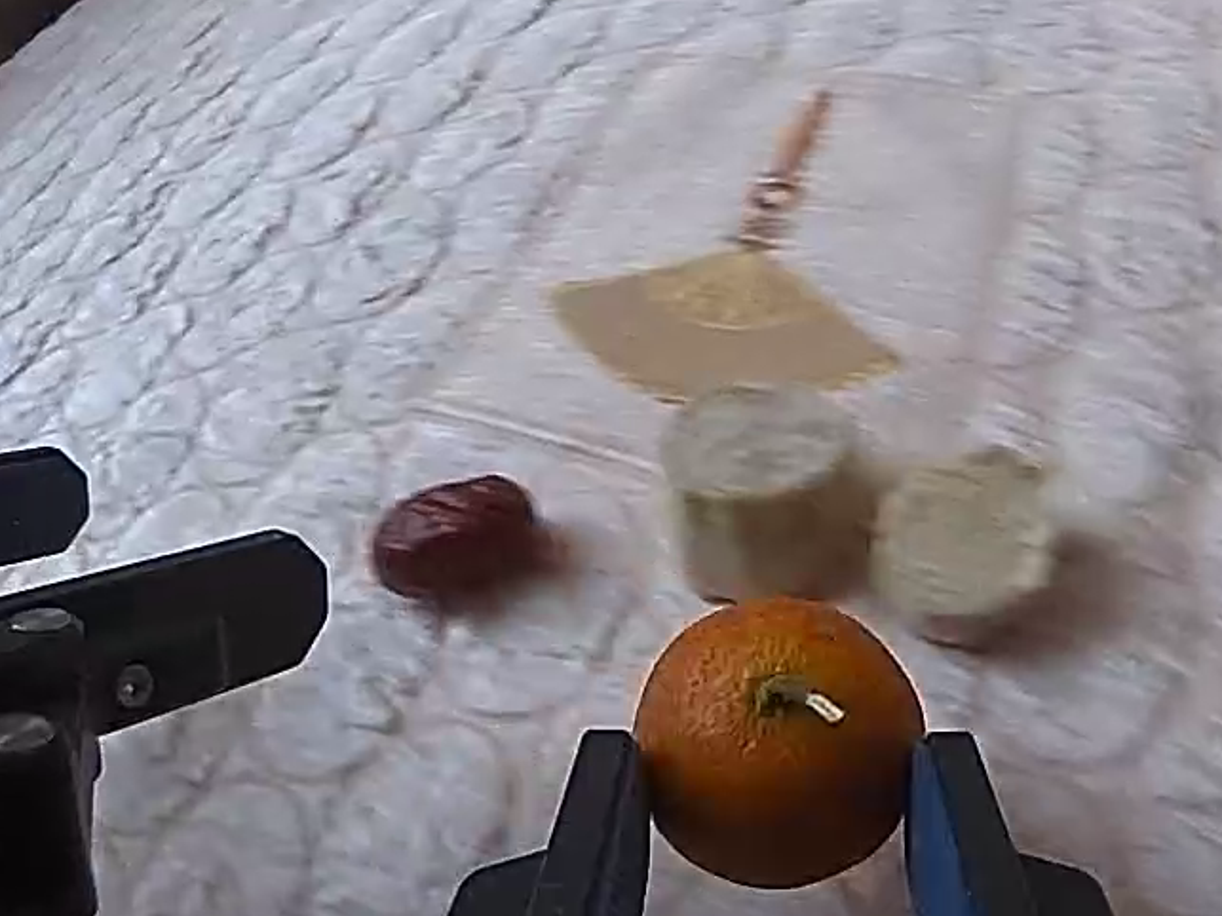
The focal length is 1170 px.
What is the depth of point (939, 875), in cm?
10.0
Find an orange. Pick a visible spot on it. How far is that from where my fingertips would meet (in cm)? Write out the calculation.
Where the fingertips would meet: pixel (762, 796), depth ≈ 12.9 cm
Orange: pixel (782, 723), depth ≈ 11.6 cm
Ahead = object depth - fingertip depth = 11.6 - 12.9 = -1.3 cm
Right of the fingertips ≈ 0.2 cm
Down from the fingertips ≈ -1.2 cm
Straight-line distance = √(ahead² + right² + down²) = √((-1.3)² + 0.2² + (-1.2)²) = 1.8 cm
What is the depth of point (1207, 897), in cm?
13.7
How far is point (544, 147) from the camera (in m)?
0.281
